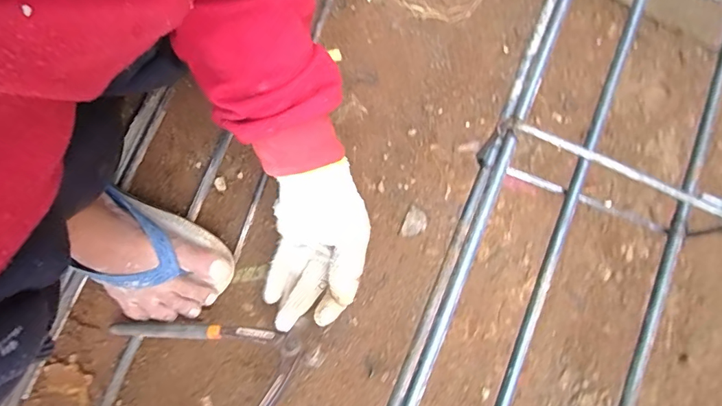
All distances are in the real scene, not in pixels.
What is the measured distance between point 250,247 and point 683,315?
1.485 ft

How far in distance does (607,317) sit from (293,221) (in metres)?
0.335

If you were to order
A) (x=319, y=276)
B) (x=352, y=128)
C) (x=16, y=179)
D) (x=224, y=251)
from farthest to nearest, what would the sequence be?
(x=352, y=128) → (x=224, y=251) → (x=319, y=276) → (x=16, y=179)

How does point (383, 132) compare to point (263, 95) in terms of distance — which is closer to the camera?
point (263, 95)

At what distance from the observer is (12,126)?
6.55 inches

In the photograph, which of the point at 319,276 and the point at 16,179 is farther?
the point at 319,276

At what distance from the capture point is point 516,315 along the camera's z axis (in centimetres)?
49.9

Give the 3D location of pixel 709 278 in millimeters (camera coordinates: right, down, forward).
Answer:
(360, 78, 477)

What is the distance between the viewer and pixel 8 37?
141mm

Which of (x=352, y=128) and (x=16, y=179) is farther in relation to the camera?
(x=352, y=128)

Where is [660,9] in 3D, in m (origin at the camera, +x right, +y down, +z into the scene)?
(0.349, -0.225, 0.538)

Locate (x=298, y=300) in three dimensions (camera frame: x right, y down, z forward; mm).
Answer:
(-56, 88, 417)

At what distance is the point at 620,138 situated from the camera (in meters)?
0.514

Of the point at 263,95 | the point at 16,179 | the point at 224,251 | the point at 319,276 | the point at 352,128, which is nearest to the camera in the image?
the point at 16,179

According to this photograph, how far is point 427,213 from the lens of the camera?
1.654 ft

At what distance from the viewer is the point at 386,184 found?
0.509 metres

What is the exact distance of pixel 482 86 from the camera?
1.740ft

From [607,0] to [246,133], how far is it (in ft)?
1.494

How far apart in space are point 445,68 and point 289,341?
347 millimetres

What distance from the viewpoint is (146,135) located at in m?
0.506

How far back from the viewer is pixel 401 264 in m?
0.494

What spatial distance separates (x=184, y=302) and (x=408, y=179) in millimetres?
263

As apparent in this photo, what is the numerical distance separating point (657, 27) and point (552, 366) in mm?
406
